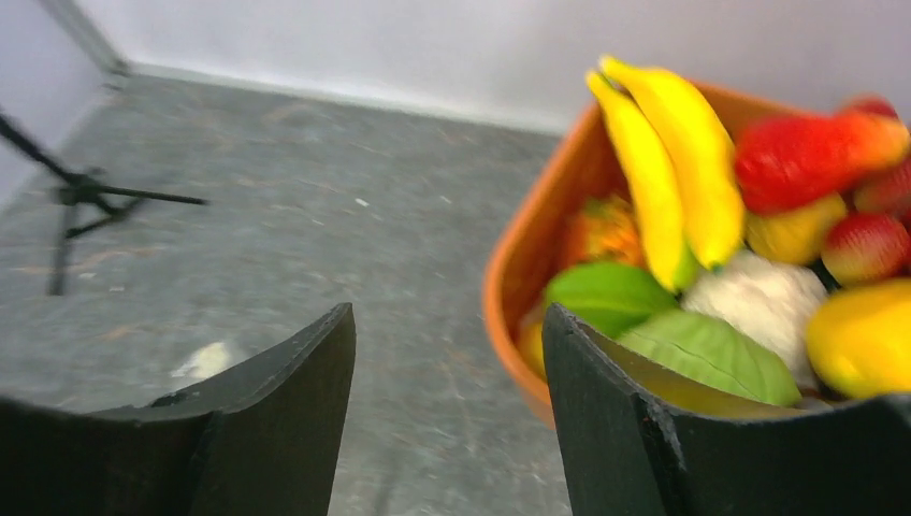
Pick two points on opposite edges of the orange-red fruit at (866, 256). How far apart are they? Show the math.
Physical size ≈ 3.8 cm
Opposite edges: (866, 213), (866, 282)
Size in the image = 282 - 213 = 69 px
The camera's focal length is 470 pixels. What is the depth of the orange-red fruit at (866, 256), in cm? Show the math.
Depth = focal length · physical size / size in the image = 470 · 3.8 / 69 = 25.9 cm
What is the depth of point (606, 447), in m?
0.089
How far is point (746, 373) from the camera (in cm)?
22.8
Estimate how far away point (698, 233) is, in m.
0.273
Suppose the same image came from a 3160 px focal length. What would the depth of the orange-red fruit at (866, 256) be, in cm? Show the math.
Depth = focal length · physical size / size in the image = 3160 · 3.8 / 69 = 174.0 cm
